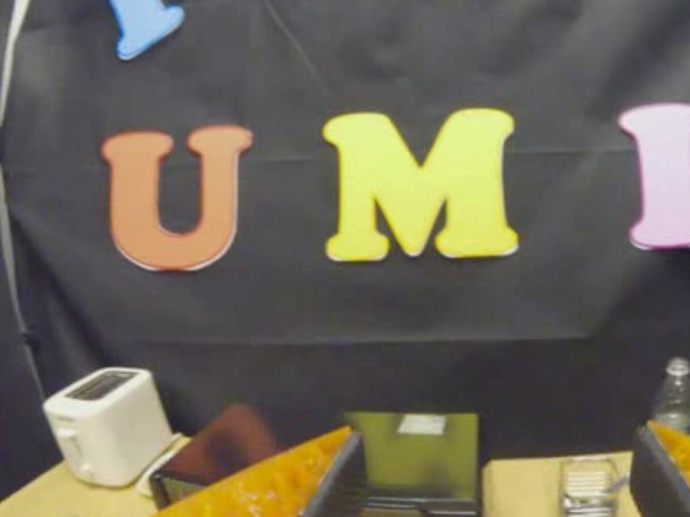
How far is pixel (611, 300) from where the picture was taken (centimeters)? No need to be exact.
90

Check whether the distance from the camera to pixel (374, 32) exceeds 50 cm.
Yep.

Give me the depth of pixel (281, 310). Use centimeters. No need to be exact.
103

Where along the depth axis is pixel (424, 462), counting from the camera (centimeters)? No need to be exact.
52

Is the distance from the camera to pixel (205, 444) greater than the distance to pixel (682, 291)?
Nope.

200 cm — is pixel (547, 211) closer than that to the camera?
Yep.

